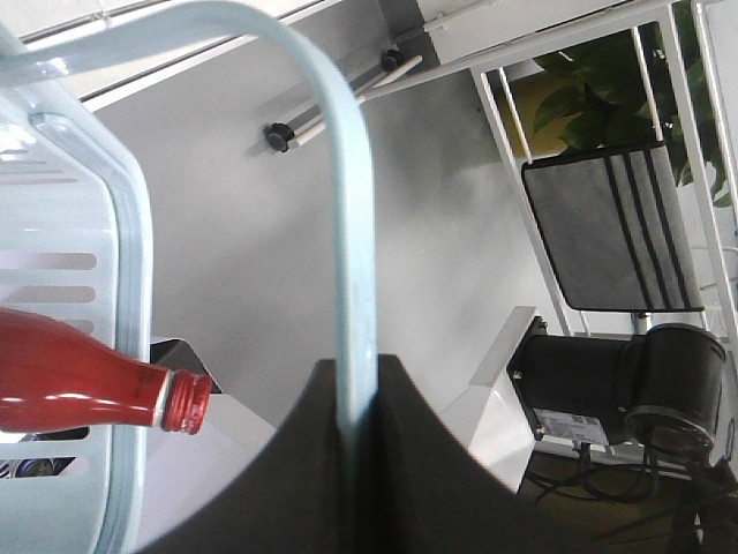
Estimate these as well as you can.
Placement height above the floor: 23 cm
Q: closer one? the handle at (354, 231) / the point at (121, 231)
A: the handle
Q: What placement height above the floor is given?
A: The given placement height is 23 cm.
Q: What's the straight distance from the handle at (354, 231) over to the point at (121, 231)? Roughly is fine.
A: 215 mm
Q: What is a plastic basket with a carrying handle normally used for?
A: It is normally used for holding and carrying items from one place to another.
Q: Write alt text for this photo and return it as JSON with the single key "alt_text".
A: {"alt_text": "Close view of a pale blue basket containing a red bottle, with a grey floor, a white metal frame and green leaves behind it."}
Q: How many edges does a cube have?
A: A cube has 12 edges.
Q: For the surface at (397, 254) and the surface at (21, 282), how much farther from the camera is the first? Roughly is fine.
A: 1399 mm
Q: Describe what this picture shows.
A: A pale blue plastic basket with a curved handle holds a red bottle above a grey floor, with a white metal frame, green leaves and a black device in the background.
